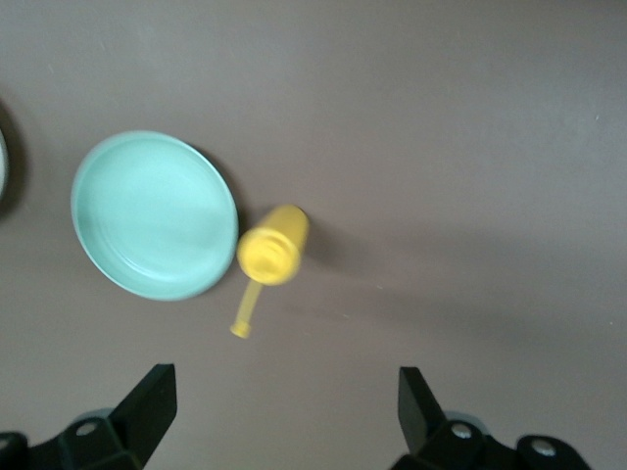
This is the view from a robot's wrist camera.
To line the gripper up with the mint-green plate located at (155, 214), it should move eighteen centimetres to the left and five centimetres up.
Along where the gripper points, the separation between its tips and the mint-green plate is thirty-one centimetres.
